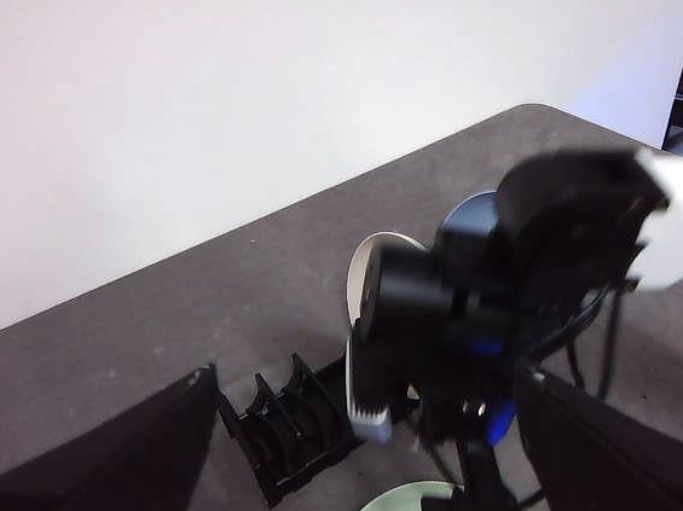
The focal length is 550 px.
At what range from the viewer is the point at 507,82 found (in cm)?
117.9

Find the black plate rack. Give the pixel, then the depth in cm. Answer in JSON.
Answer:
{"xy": [285, 433], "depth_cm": 63.0}

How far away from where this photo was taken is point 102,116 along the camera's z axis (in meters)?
0.78

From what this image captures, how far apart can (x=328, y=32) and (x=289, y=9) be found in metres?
0.08

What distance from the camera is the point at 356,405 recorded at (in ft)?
1.17

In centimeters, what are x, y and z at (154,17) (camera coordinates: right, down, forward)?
(-24.7, -31.5, 75.0)

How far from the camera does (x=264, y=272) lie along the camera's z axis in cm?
89.1

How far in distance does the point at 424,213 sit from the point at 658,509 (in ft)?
2.96

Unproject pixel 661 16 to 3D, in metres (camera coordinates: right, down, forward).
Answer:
(0.784, -0.587, 1.331)

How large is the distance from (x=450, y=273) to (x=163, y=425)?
0.21 meters

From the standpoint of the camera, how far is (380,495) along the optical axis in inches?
22.93

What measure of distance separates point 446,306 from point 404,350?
4.3 centimetres

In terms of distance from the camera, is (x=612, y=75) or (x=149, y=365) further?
(x=612, y=75)

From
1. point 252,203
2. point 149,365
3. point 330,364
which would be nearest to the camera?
point 330,364

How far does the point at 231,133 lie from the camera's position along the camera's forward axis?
89.8 centimetres

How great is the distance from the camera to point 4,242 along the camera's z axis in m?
0.80

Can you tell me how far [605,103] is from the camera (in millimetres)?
1399

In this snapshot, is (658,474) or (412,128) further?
(412,128)
